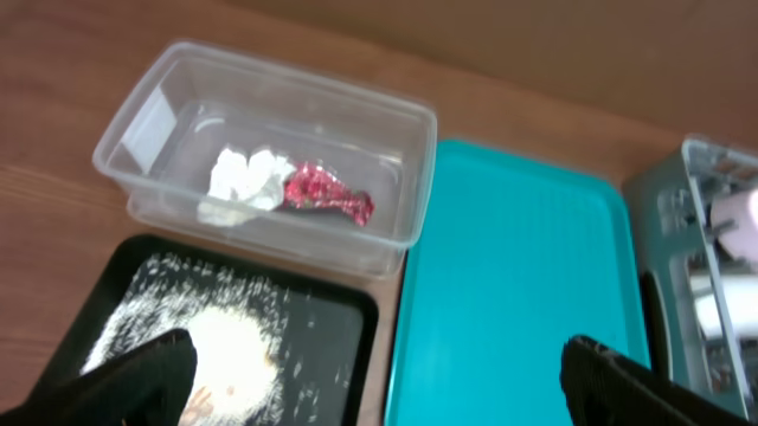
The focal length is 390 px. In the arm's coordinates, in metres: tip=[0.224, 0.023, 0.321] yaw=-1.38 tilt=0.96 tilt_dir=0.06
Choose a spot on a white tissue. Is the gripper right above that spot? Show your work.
White tissue: pixel (249, 181)
Where the gripper would land: (314, 400)
Gap right in the picture ≈ -0.094 m
Gap up in the picture ≈ 0.220 m
Picture right, in the arm's axes = (cos(yaw), sin(yaw)) = (cos(-1.38), sin(-1.38)) = (0.190, -0.982)
Picture up, in the arm's axes = (-sin(yaw), cos(yaw)) = (0.982, 0.190)
Move = gap right × picture right + gap up × picture up = -0.094 × (0.190, -0.982) + 0.220 × (0.982, 0.190) = (0.198, 0.134) m
Target = tip + move = (0.224, 0.023) + (0.198, 0.134) = (0.422, 0.157) m
Length of the move = √(0.198² + 0.134²) = 0.239 m
Lined up (within 0.02 m)? 0.239 ≥ 0.02, so no
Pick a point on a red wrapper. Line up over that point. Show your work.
Red wrapper: pixel (314, 189)
Where the gripper would land: (314, 400)
Gap right in the picture ≈ -0.021 m
Gap up in the picture ≈ 0.223 m
Picture right, in the arm's axes = (cos(yaw), sin(yaw)) = (cos(-1.38), sin(-1.38)) = (0.190, -0.982)
Picture up, in the arm's axes = (-sin(yaw), cos(yaw)) = (0.982, 0.190)
Move = gap right × picture right + gap up × picture up = -0.021 × (0.190, -0.982) + 0.223 × (0.982, 0.190) = (0.215, 0.063) m
Target = tip + move = (0.224, 0.023) + (0.215, 0.063) = (0.439, 0.086) m
Length of the move = √(0.215² + 0.063²) = 0.224 m
Lined up already (within 0.02 m)? 0.224 ≥ 0.02, so no
